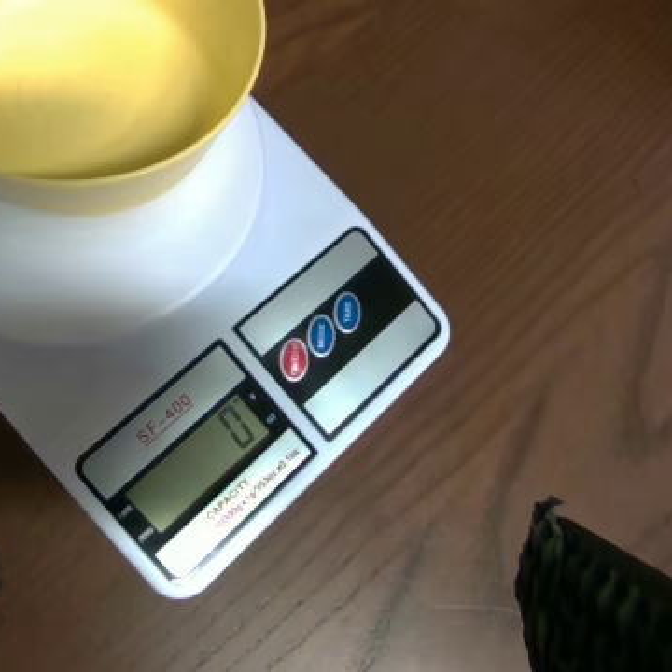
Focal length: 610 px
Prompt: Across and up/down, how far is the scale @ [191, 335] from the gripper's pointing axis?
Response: To line the gripper up with the scale @ [191, 335] in its own frame, it should move 0.025m left and 0.023m down.

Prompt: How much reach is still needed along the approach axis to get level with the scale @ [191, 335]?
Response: Close to 0.125m.

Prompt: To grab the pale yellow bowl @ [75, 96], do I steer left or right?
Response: Looks like left.

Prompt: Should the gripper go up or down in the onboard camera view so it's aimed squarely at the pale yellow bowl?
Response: Shift up, then it points at the pale yellow bowl.

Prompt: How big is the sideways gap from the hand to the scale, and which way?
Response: Approximately 0.025m left.

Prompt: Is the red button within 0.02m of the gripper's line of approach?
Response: Nope

